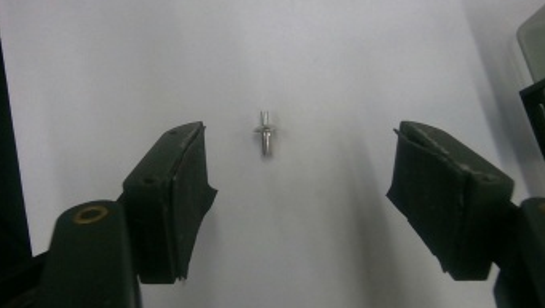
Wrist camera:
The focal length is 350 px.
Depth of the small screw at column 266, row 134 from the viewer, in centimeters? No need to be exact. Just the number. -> 13
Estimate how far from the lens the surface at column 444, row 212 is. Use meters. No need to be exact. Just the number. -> 0.08
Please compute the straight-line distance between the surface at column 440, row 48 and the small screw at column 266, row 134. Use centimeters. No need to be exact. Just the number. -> 7
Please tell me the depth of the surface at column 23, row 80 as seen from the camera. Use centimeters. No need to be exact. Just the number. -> 15
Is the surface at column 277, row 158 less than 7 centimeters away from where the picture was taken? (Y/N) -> N.
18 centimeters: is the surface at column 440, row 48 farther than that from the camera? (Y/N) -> N.
